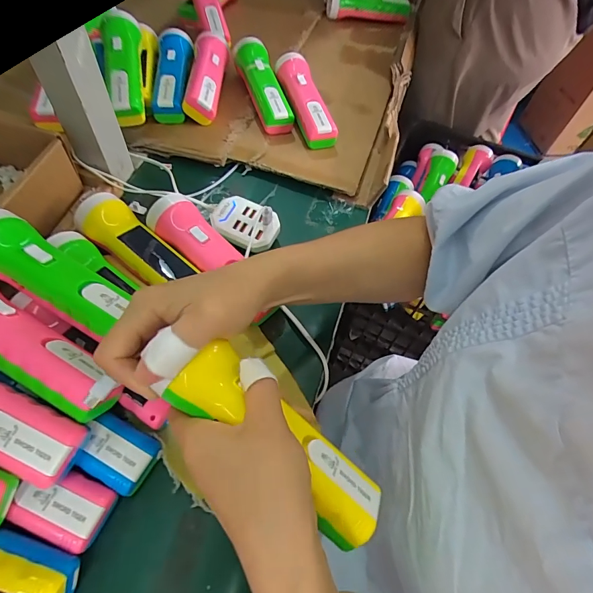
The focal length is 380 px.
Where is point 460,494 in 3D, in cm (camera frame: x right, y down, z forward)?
(9.0, 10.8, 20.5)

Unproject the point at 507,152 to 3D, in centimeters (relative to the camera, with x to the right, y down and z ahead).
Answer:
(39.7, -27.1, 70.7)

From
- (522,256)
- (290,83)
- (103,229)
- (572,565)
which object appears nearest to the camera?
(572,565)

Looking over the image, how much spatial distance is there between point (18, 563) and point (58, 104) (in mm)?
395

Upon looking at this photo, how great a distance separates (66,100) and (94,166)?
76mm

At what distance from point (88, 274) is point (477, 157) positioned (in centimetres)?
68.9

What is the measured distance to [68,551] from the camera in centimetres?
24.8

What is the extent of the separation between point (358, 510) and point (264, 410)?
8.3cm

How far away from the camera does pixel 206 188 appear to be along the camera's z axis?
0.473 metres

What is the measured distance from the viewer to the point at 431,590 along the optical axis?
197 millimetres

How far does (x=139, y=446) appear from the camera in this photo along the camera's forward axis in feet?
0.923

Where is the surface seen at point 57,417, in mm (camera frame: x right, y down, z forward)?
(-163, 82, 255)

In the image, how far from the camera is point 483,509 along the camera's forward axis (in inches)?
7.48

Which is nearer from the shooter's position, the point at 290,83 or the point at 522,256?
the point at 522,256

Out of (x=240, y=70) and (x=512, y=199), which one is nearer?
(x=512, y=199)

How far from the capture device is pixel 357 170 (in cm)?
50.1

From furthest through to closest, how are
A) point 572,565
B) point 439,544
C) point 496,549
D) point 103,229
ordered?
point 103,229
point 439,544
point 496,549
point 572,565

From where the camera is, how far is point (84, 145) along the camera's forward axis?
414 millimetres

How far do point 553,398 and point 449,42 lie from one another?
680mm

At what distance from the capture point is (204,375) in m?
0.224

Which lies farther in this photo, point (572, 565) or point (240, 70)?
point (240, 70)

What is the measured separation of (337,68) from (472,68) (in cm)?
23.6

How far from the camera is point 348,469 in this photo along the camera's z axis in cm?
23.5
